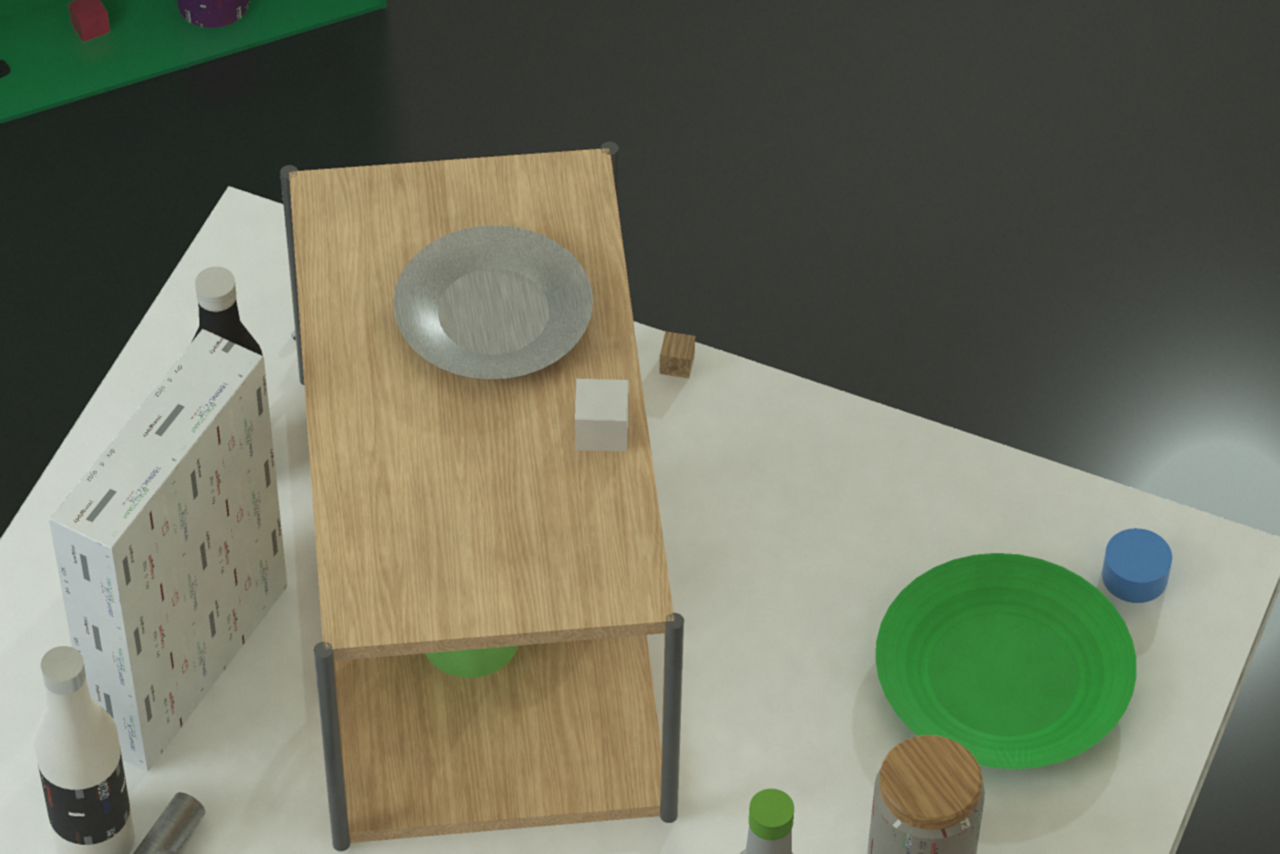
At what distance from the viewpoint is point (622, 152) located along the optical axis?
440.2 cm

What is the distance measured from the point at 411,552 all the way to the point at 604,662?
0.285 meters

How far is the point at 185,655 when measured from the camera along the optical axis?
117.00 inches

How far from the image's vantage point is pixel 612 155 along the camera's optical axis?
9.989ft

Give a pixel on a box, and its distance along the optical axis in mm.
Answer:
[174, 544], 2868 mm

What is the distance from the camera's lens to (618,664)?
3045 millimetres

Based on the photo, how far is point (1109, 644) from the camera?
305.8 cm

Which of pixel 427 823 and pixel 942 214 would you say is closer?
pixel 427 823

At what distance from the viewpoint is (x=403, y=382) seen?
290.6cm

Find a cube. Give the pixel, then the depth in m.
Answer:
[677,355], 3.218 m

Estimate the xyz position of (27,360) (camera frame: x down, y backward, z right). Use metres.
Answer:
(-0.070, -4.213, -0.648)

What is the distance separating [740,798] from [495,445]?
342 millimetres

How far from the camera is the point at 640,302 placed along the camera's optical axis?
427.0 cm

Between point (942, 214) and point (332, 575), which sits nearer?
point (332, 575)

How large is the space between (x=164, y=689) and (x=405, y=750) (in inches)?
7.36

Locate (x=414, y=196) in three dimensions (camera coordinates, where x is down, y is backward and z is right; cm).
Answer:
(-17.5, -301.6, -17.1)

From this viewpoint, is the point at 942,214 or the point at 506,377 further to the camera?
the point at 942,214

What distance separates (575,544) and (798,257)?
5.028 feet

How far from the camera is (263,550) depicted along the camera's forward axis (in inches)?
119.22
